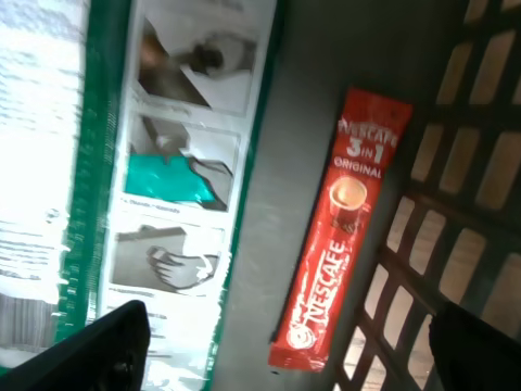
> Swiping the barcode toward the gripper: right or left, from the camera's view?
Right
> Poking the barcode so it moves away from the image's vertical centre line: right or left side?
Right
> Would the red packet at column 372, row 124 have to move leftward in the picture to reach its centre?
Yes
